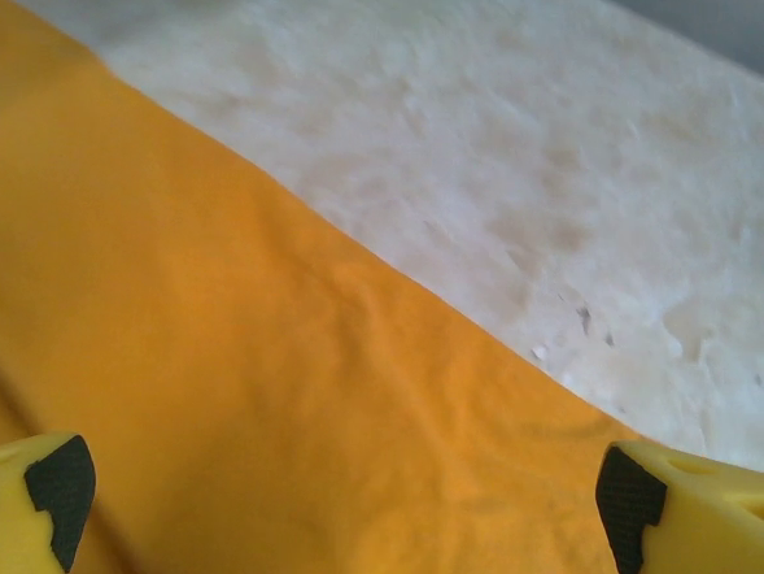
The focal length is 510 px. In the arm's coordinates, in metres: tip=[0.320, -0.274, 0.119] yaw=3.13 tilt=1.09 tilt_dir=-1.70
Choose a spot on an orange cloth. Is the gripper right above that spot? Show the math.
Orange cloth: pixel (193, 391)
Spot straight below the gripper: (278, 542)
Offset right in the image ≈ -0.036 m
Offset up in the image ≈ 0.050 m
Image right, in the arm's axes = (cos(yaw), sin(yaw)) = (cos(3.13), sin(3.13)) = (-1.000, 0.012)
Image up, in the arm's axes = (-sin(yaw), cos(yaw)) = (-0.012, -1.000)
Move = offset right · image right + offset up · image up = -0.036 · (-1.000, 0.012) + 0.050 · (-0.012, -1.000) = (0.035, -0.050) m
Target = tip + move = (0.320, -0.274) + (0.035, -0.050) = (0.355, -0.324) m
Length of the move = √(0.035² + (-0.050)²) = 0.061 m
Lined up (within 0.02 m)? 0.061 ≥ 0.02, so no
